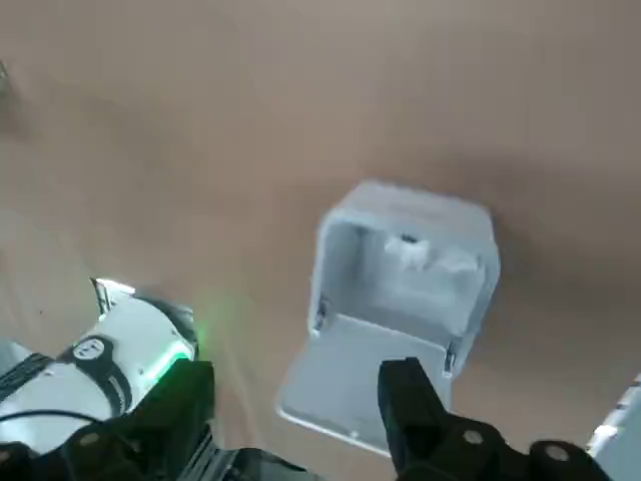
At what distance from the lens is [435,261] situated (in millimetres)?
424

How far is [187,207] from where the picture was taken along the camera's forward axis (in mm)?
522

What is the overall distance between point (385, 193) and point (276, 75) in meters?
0.171

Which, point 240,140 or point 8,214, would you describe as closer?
point 240,140

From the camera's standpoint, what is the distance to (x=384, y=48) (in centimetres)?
36.7

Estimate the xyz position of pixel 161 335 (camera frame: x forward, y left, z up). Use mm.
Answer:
(582, 244, -137)

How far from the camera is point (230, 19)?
400 mm

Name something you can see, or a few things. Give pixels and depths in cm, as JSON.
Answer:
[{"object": "used tissue", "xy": [409, 251], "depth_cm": 42.6}]

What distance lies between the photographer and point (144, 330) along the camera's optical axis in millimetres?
574

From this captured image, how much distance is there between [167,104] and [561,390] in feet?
1.916

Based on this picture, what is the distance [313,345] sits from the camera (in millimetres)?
392

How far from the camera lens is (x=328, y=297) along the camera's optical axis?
38.6 centimetres

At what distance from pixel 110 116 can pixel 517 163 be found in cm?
48.9

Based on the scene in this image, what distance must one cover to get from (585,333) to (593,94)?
0.249 meters

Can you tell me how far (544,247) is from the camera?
39.7 centimetres

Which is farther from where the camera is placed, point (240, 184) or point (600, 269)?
point (240, 184)

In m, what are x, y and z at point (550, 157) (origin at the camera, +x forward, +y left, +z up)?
(0.361, -0.213, 0.082)

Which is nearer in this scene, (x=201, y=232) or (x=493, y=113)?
(x=493, y=113)
